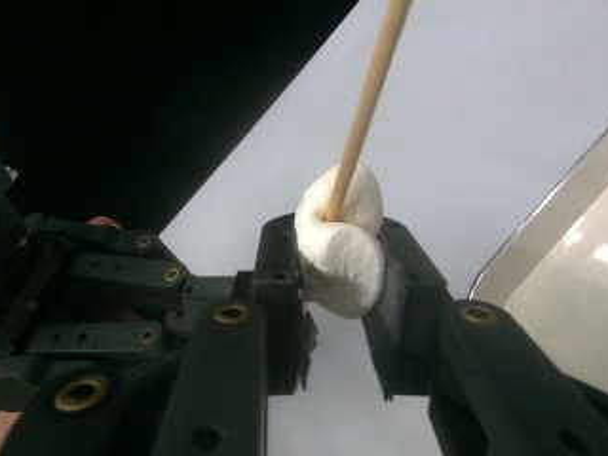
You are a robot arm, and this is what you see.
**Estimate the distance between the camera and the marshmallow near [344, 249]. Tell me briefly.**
3.6 inches, roughly.

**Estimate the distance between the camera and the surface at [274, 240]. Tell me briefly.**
3.8 inches, roughly.

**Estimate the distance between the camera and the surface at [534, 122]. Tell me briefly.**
9.0 inches, roughly.

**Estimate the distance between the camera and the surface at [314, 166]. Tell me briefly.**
13.4 inches, roughly.

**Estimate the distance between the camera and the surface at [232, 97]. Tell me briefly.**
35.7 inches, roughly.

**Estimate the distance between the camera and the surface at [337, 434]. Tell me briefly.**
8.1 inches, roughly.

